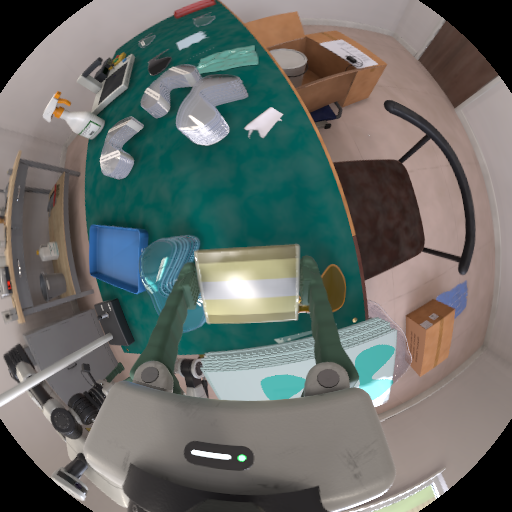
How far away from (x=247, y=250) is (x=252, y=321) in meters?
0.07

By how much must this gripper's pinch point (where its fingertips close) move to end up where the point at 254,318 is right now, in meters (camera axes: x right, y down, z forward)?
(0.006, 0.046, 0.004)

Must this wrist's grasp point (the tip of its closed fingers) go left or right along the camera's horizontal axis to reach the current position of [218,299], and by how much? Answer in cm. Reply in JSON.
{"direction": "left", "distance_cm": 2.9}

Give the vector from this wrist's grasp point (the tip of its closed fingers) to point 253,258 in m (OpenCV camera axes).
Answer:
(0.005, -0.016, -0.012)

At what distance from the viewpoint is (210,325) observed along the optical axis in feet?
1.06

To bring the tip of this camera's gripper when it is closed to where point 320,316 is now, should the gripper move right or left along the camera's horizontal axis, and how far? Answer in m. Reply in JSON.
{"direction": "right", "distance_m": 0.045}

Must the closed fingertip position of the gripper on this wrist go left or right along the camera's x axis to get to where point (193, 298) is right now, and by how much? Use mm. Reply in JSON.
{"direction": "left", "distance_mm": 46}

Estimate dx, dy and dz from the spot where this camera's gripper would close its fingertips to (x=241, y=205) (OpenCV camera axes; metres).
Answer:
(-0.016, -0.101, 0.117)

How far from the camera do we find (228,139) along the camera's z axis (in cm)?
28.4

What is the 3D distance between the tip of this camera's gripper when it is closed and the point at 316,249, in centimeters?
15.2

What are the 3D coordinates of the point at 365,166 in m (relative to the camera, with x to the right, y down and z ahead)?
(0.389, -0.318, 0.514)

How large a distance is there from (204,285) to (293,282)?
0.09 m

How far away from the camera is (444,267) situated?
2.832ft

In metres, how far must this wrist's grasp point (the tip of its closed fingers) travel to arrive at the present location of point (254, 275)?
0.01

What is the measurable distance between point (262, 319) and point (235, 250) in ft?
0.25

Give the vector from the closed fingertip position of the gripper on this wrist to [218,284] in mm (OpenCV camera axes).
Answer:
(-28, 9, -5)

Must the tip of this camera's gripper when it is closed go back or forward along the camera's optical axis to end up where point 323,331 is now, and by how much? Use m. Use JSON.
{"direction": "back", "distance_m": 0.090}

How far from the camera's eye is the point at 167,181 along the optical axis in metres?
0.31

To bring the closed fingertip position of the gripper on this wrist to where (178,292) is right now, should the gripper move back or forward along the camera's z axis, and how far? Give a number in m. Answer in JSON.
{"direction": "back", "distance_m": 0.044}

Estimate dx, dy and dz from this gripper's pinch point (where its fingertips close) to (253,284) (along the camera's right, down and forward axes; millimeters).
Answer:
(5, 9, -6)
